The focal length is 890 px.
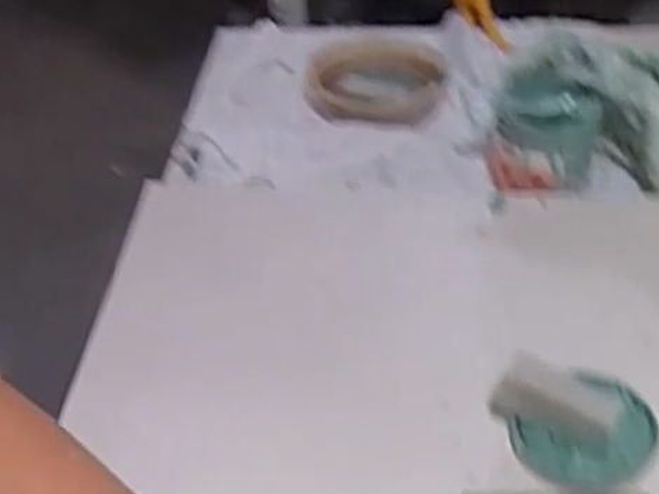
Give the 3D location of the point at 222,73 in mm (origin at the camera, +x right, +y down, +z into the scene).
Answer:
(-106, -174, 923)

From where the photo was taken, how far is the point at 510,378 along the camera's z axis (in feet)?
1.65

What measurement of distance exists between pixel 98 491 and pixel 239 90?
0.60 metres

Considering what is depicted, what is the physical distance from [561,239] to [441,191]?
0.11 m

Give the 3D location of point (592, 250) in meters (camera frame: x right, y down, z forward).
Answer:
(0.193, 0.003, 0.641)

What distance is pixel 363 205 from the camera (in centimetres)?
73.3

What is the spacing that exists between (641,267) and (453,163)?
195 mm

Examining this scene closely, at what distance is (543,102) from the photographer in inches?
27.95

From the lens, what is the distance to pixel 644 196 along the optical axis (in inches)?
27.11

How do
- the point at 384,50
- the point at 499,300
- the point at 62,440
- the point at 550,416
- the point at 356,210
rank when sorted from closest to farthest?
the point at 62,440
the point at 550,416
the point at 499,300
the point at 356,210
the point at 384,50

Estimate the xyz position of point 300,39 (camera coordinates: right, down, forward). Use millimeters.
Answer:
(-28, -213, 947)

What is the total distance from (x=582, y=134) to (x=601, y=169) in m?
0.09

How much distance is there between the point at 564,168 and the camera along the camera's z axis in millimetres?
688

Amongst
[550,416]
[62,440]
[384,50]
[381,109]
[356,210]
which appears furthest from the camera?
[384,50]

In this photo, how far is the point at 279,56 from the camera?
0.94 meters

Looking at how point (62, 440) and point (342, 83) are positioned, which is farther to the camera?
point (342, 83)

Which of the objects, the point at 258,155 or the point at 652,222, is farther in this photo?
the point at 258,155

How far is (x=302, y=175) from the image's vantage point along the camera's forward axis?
0.77 metres

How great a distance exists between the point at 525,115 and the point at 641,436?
0.30 metres

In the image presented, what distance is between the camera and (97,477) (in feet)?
1.16

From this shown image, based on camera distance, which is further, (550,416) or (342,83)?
(342,83)

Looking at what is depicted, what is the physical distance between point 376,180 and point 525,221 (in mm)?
139

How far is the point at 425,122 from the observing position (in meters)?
0.81
